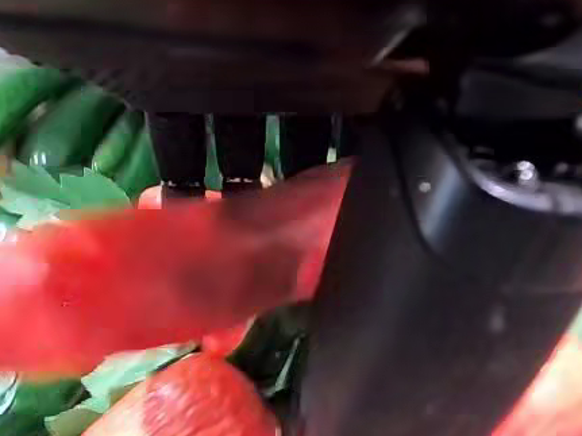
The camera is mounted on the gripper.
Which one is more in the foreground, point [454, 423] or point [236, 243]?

point [454, 423]

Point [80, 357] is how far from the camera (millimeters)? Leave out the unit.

73

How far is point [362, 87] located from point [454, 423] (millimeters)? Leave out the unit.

54

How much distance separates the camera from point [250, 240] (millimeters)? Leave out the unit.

92

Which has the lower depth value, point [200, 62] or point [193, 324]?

point [200, 62]

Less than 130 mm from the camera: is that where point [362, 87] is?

Yes

